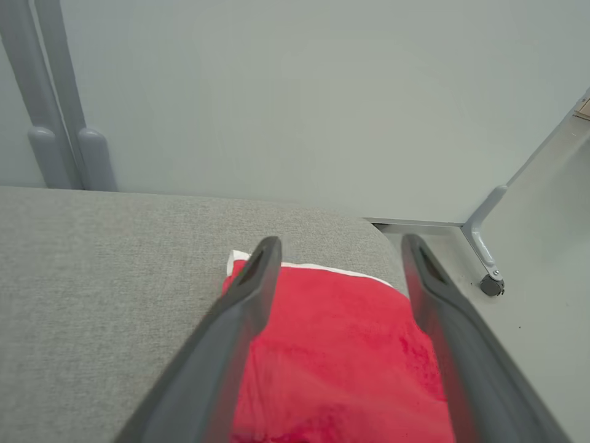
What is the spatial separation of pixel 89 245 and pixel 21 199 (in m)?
0.079

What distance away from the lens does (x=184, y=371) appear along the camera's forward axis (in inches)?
2.53

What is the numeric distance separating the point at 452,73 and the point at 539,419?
0.659 meters

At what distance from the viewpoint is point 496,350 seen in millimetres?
60

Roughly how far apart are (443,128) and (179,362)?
0.726 metres

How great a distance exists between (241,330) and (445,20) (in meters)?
0.612

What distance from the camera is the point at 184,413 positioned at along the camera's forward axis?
57mm

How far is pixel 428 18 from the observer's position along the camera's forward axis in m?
0.479

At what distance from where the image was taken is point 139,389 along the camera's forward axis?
187mm

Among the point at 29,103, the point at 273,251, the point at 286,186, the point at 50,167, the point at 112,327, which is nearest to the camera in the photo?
the point at 273,251

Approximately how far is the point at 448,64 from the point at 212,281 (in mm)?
576

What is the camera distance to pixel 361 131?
62.7 centimetres

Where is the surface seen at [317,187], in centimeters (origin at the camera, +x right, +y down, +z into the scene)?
(5.6, -7.9, 72.0)

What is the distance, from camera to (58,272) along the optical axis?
0.732ft

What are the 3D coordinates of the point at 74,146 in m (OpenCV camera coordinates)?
(-0.365, -0.126, 0.541)

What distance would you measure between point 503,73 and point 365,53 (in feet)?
1.014

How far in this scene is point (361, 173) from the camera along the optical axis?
0.710 metres

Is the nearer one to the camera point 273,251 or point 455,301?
point 455,301

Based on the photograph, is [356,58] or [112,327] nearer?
[112,327]

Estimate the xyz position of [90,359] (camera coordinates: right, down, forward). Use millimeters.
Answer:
(-121, 82, 191)

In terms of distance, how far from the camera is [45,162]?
0.546 meters

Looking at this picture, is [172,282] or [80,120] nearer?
[172,282]

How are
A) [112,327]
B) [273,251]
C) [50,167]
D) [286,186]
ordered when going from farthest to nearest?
1. [286,186]
2. [50,167]
3. [112,327]
4. [273,251]
